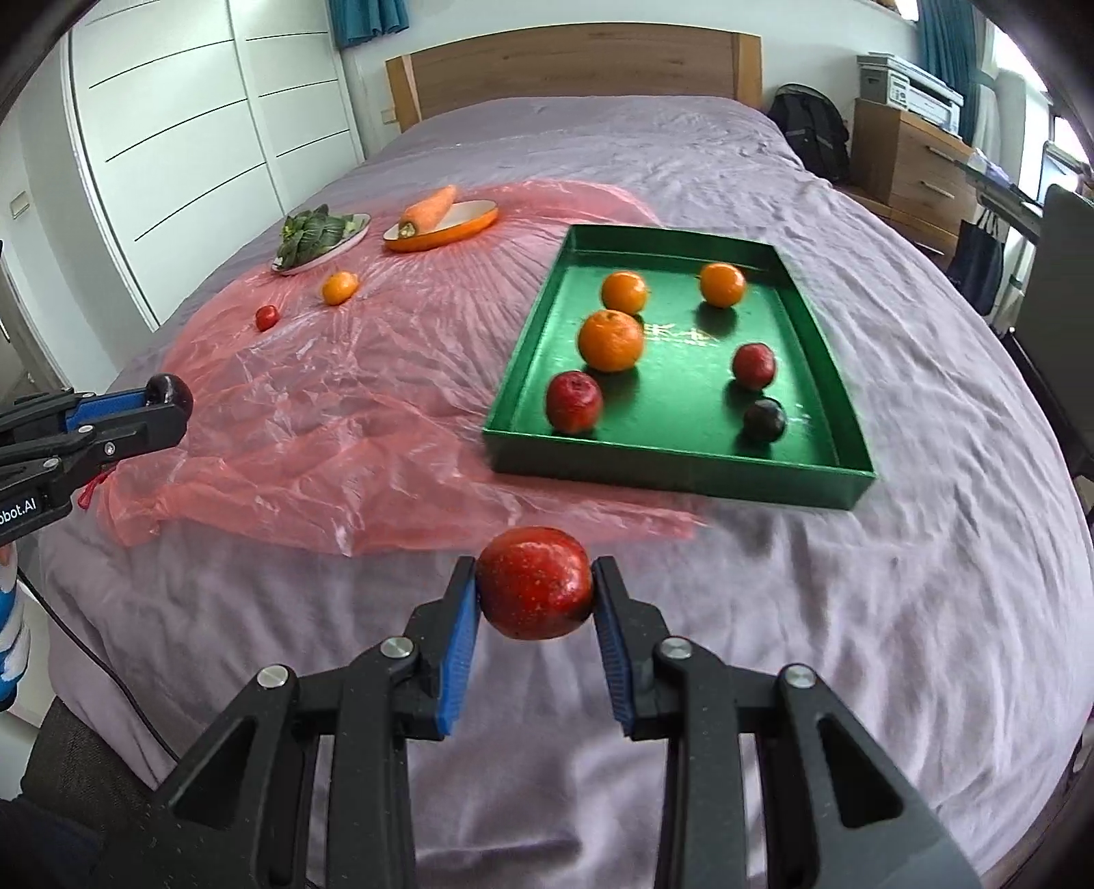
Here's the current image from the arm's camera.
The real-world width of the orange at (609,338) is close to 4.4 centimeters.
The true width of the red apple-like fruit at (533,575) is 3.1 centimeters.
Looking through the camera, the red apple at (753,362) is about 24.2 centimeters away.
